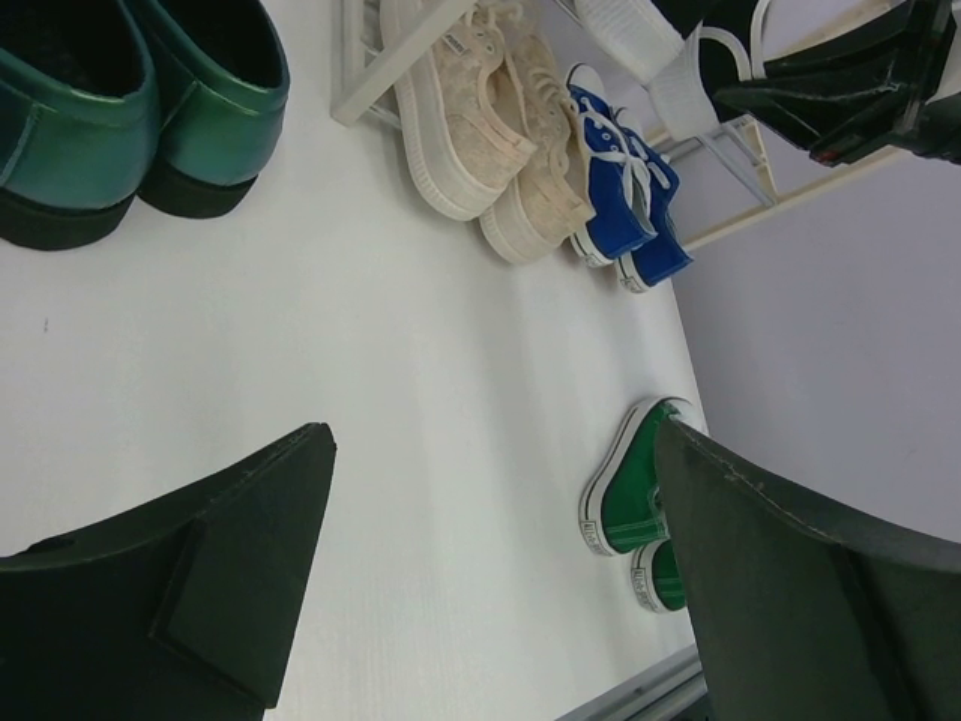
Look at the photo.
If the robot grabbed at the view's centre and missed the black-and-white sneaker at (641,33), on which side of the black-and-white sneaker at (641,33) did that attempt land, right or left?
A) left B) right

A) left

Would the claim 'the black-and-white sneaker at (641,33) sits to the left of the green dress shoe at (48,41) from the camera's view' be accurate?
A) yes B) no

B) no

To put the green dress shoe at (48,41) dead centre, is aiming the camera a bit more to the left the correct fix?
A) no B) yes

B) yes

